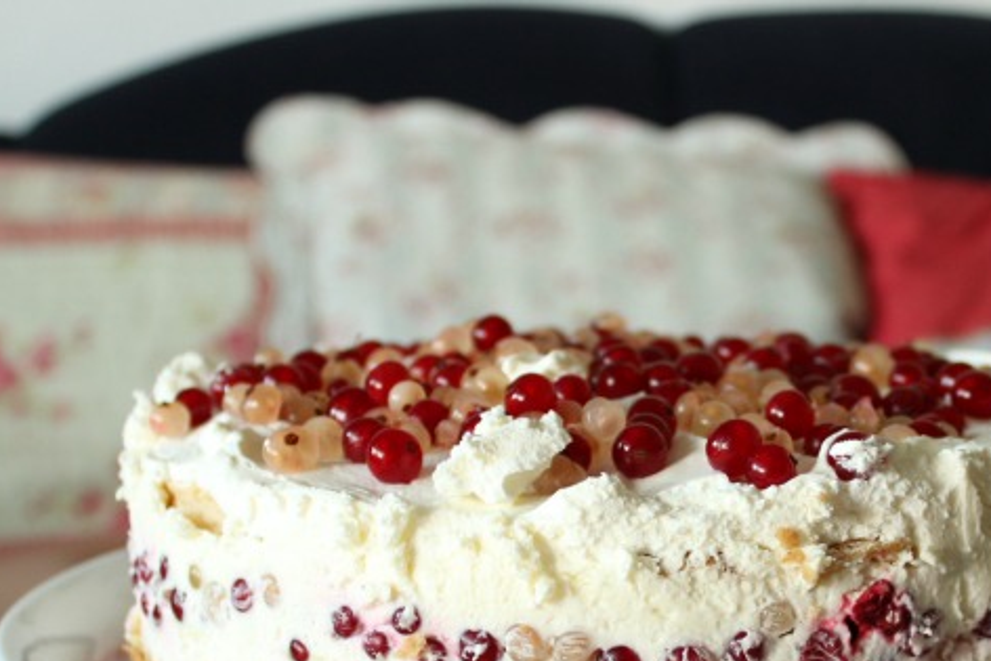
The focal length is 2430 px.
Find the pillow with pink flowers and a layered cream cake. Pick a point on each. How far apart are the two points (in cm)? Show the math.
Pillow with pink flowers: at (551, 223), depth ~ 141.7 cm
Layered cream cake: at (641, 559), depth ~ 64.4 cm
Difference in the image plane ~ 21.1 cm
Depth difference = 141.7 - 64.4 = 77.3 cm
Straight-line distance = sqrt(difference in the image plane**2 + depth difference**2) = sqrt(21.1**2 + 77.3**2) = 80.1 cm
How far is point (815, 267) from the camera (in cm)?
143.4
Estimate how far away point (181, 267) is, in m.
1.436
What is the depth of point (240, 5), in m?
1.654
